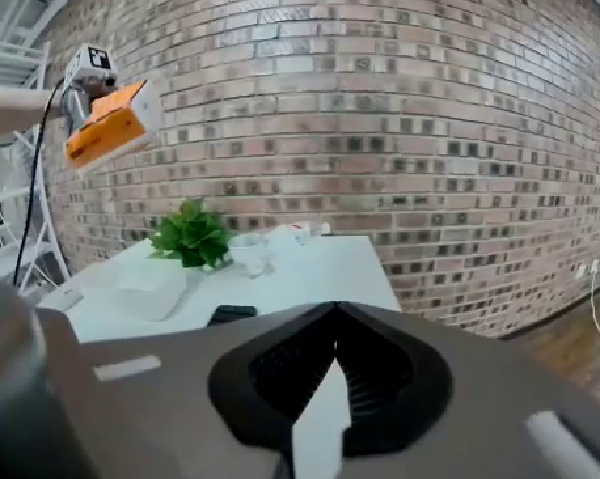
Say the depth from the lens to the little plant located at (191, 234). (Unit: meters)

Close to 0.447 meters.

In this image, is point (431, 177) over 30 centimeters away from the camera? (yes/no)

Yes

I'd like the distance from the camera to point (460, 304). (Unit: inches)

Somewhere near 25.4 inches.

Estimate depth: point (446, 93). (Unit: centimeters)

Somewhere near 37.7 centimeters.

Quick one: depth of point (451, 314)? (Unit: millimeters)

Roughly 671 millimeters.

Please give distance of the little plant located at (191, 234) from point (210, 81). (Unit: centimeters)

Around 45.8 centimeters.

